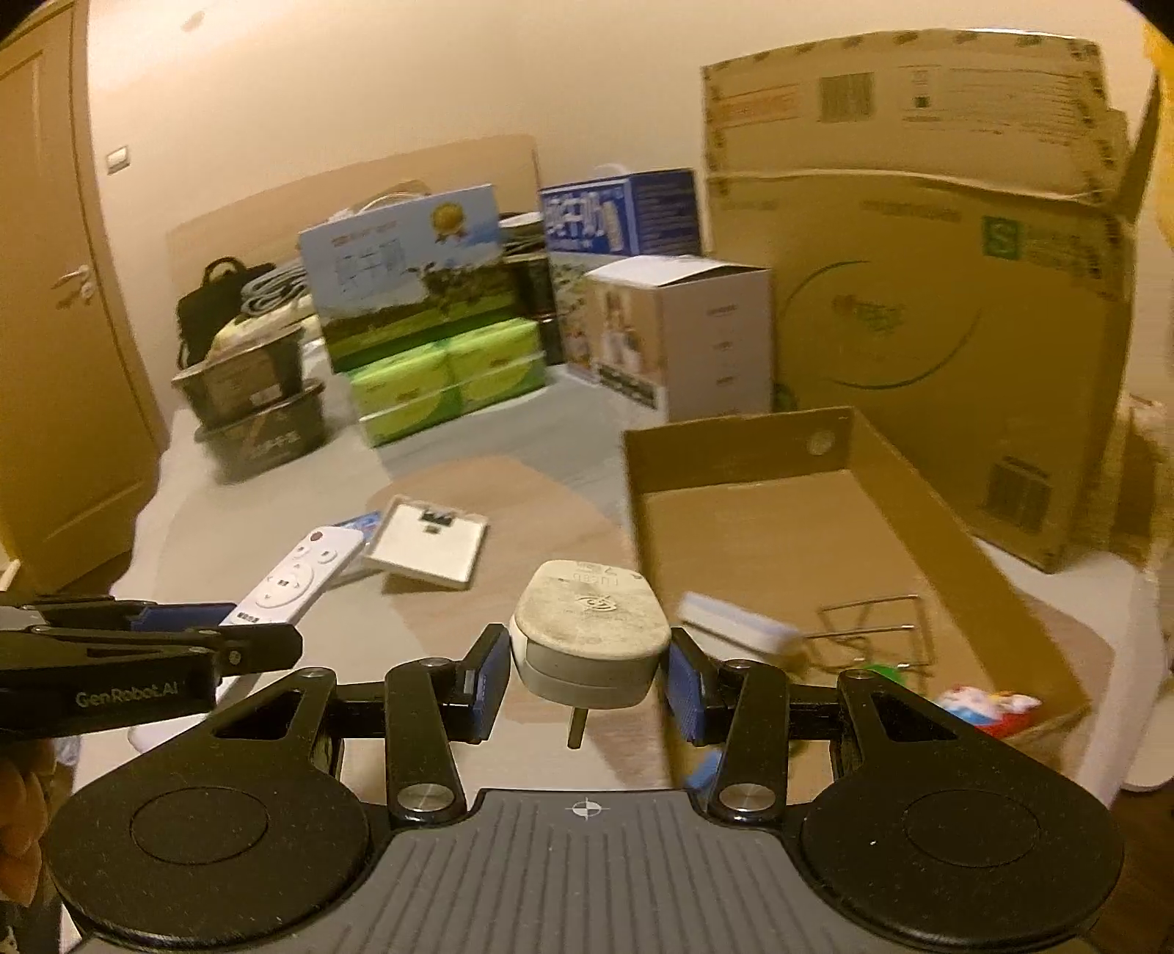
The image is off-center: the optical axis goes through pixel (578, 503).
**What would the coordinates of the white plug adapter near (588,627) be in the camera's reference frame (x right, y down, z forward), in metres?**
(0.001, 0.028, 0.129)

